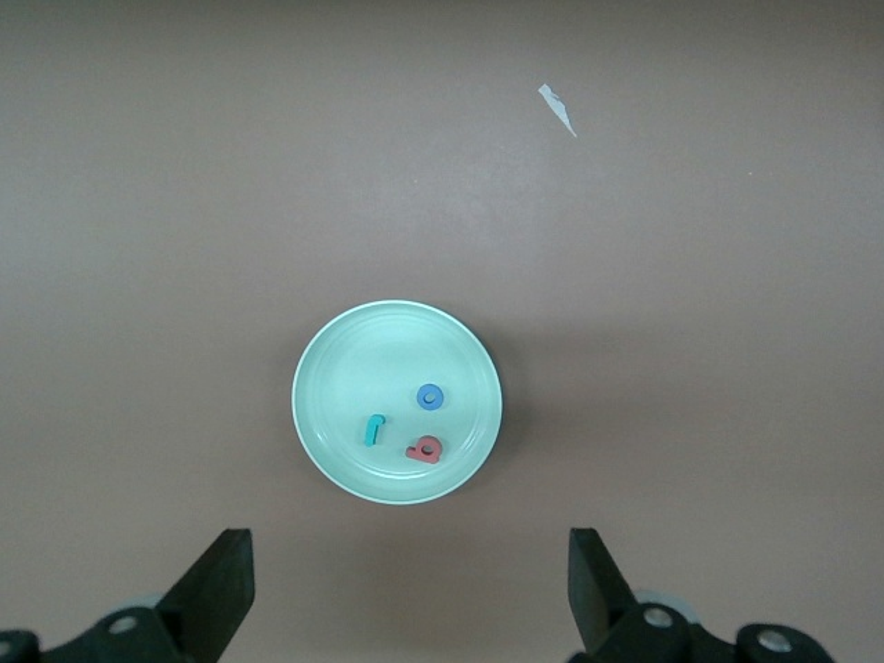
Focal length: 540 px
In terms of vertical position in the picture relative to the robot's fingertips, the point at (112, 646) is further down.
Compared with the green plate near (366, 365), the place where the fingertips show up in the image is lower.
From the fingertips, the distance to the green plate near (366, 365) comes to 36.1 centimetres.
